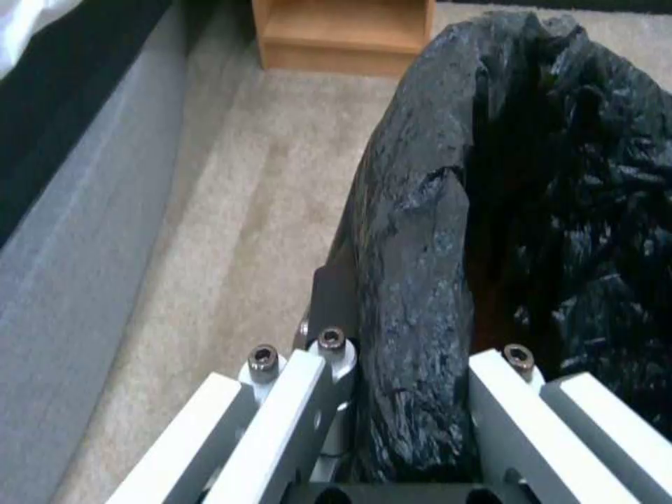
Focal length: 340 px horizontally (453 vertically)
deeper of point [113, 371] and point [232, 143]:
point [232, 143]
real distance point [371, 20] to point [122, 246]:
26 inches
point [113, 371] ↔ point [288, 263] distance:
11 inches
estimated depth of point [90, 476]:
17 inches
